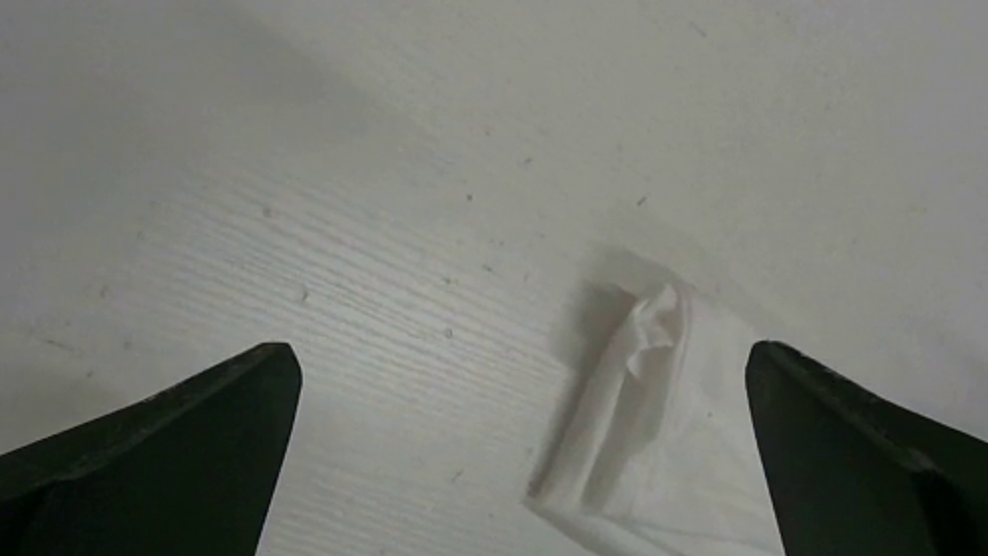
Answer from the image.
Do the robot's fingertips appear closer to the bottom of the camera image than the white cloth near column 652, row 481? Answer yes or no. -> no
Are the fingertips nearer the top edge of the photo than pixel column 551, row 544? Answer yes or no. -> yes
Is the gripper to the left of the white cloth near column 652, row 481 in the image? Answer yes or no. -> yes
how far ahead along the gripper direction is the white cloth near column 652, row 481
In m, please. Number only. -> 0.037
